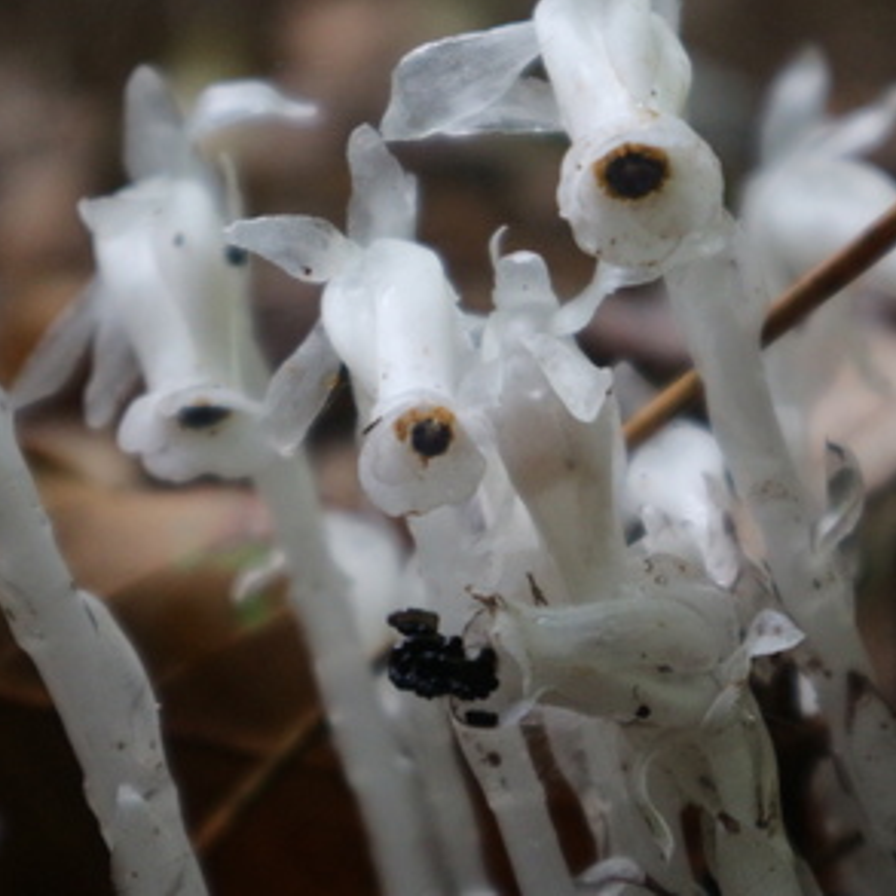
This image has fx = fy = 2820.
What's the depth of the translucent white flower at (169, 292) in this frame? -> 163 mm
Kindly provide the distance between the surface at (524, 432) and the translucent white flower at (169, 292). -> 28 mm
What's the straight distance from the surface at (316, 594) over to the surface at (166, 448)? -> 13 mm
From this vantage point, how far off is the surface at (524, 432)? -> 145 mm
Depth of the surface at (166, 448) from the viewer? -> 161 mm
